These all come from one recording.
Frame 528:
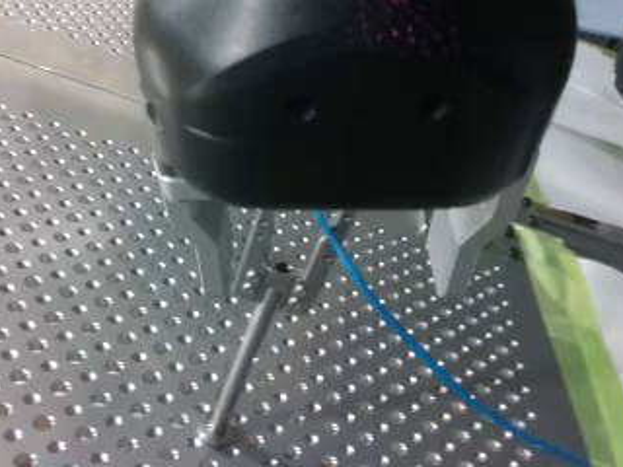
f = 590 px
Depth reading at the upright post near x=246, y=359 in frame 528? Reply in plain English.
0.256m.
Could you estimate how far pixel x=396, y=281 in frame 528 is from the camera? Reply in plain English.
Pixel x=396, y=281 in frame 528 sits about 0.432m away.
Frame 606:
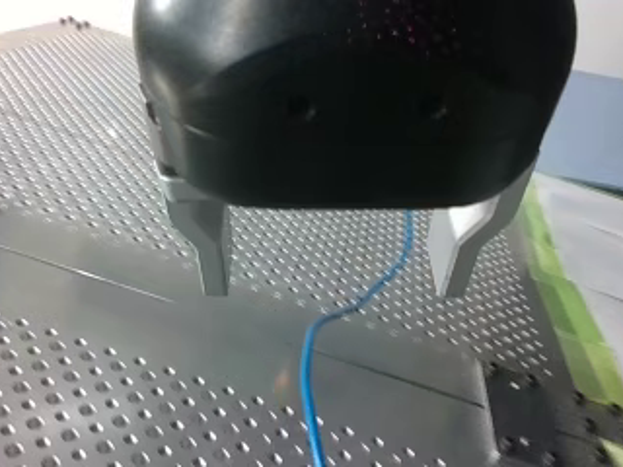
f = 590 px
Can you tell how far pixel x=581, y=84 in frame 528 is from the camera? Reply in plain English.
It's about 0.952m away.
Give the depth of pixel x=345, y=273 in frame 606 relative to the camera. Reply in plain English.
It's about 0.548m away.
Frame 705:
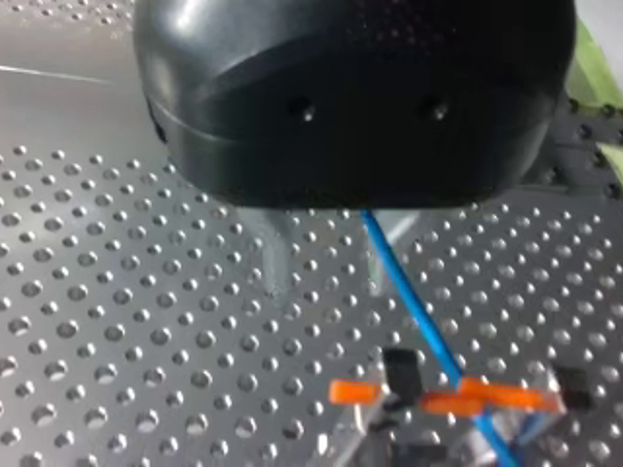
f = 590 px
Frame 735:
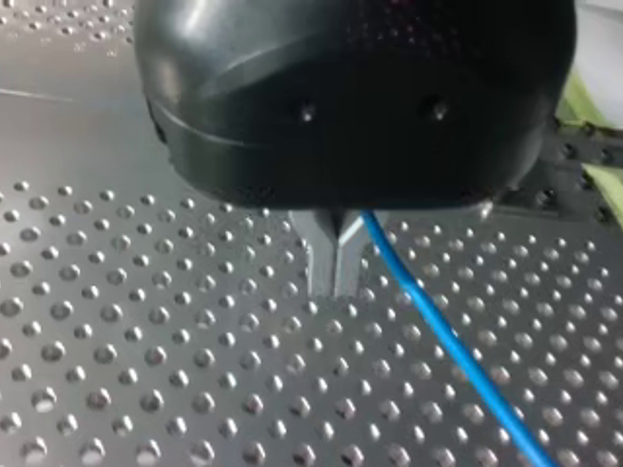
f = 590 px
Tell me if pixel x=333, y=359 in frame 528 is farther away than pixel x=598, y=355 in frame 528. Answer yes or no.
no
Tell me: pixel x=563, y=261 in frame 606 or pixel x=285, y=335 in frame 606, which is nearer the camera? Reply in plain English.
That would be pixel x=285, y=335 in frame 606.
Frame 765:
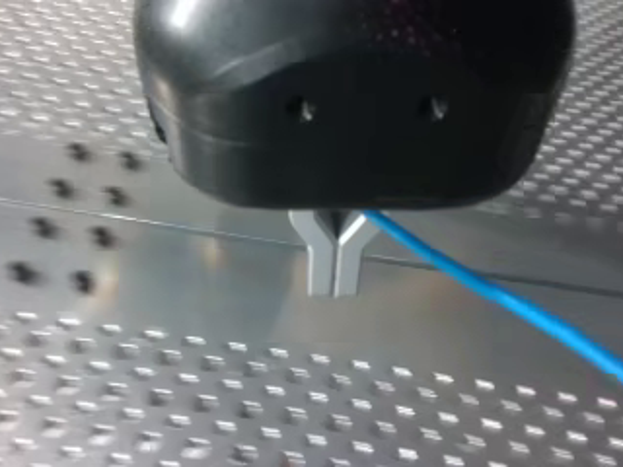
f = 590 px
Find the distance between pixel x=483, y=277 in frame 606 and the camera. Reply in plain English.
0.622m from the camera.
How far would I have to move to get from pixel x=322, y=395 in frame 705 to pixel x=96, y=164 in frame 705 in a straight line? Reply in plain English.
roughly 0.177m
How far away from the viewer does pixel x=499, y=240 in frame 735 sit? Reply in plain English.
Roughly 0.346m.
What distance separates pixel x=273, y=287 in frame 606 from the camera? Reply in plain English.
Its depth is about 0.495m.
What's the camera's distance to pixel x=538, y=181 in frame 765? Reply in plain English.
Roughly 0.393m.
